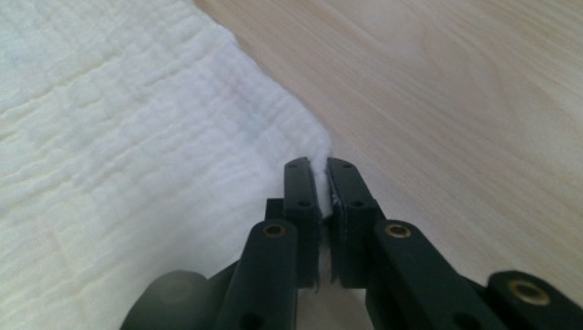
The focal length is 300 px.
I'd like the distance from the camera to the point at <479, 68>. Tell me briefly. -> Looks like 13.4 cm.
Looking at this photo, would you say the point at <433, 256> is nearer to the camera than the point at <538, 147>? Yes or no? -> yes
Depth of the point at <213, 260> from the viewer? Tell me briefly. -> 9.0 cm, roughly.
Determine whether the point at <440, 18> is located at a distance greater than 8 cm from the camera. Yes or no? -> yes
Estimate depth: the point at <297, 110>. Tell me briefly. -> Depth: 11.6 cm.
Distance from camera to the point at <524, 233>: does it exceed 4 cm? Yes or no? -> yes
